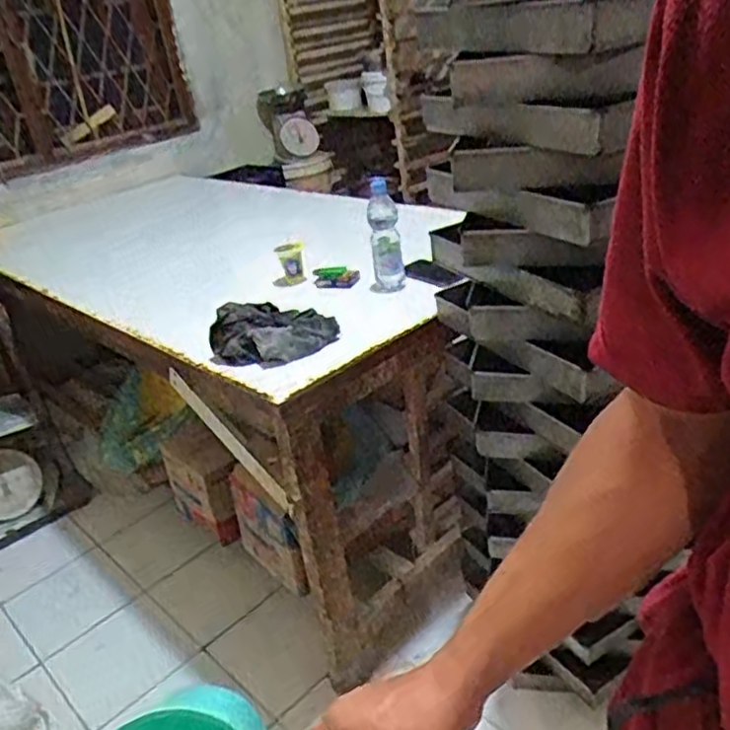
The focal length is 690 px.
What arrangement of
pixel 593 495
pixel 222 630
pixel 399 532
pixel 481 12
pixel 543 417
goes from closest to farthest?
pixel 593 495 < pixel 481 12 < pixel 543 417 < pixel 399 532 < pixel 222 630

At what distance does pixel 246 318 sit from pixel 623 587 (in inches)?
37.10

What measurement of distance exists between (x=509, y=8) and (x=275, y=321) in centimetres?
65.4

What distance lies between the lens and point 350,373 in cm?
124.3

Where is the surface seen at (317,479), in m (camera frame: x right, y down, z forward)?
(-0.089, 0.213, 1.282)

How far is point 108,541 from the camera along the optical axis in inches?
84.13

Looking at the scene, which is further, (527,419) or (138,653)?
(138,653)

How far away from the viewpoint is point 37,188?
6.937 ft

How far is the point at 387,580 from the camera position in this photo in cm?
157.8

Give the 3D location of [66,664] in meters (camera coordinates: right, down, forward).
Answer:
(-0.727, 0.730, 1.685)

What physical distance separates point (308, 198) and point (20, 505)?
136.4 cm

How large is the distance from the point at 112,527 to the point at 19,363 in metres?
0.578

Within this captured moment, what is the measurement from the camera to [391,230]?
4.664ft

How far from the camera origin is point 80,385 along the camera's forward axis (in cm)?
223.5

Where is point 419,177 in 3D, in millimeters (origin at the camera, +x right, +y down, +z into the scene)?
(221, -758, 2786)

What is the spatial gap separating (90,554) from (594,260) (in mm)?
1784

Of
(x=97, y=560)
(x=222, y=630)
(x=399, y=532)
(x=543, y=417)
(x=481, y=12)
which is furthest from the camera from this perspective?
(x=97, y=560)

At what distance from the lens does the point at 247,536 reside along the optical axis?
59.76 inches

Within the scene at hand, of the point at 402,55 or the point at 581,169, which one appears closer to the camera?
the point at 581,169

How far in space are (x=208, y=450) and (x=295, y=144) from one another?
1.446 meters

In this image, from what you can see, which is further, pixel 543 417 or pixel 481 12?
pixel 543 417

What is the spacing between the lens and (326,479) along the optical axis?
4.262 ft

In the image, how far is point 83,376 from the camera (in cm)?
221.3
